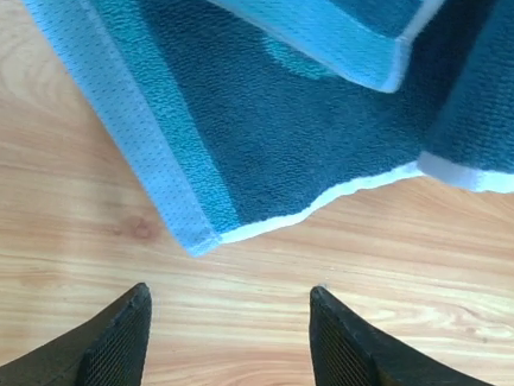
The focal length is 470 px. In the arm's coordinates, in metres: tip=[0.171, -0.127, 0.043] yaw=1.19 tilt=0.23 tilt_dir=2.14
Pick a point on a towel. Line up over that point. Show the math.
Towel: at (241, 131)
Going straight down, the gripper lands at: (219, 242)
Offset right in the picture ≈ 0.008 m
Offset up in the picture ≈ 0.042 m
Picture right, in the arm's axes = (cos(yaw), sin(yaw)) = (cos(1.19), sin(1.19)) = (0.372, 0.928)
Picture up, in the arm's axes = (-sin(yaw), cos(yaw)) = (-0.928, 0.372)
Move = offset right * picture right + offset up * picture up = 0.008 * (0.372, 0.928) + 0.042 * (-0.928, 0.372) = (-0.036, 0.023) m
Target = tip + move = (0.171, -0.127) + (-0.036, 0.023) = (0.135, -0.104) m
Distance to move = sqrt((-0.036)^2 + 0.023^2) = 0.043 m
Lined up already (within 0.02 m)? 0.043 >= 0.02, so no
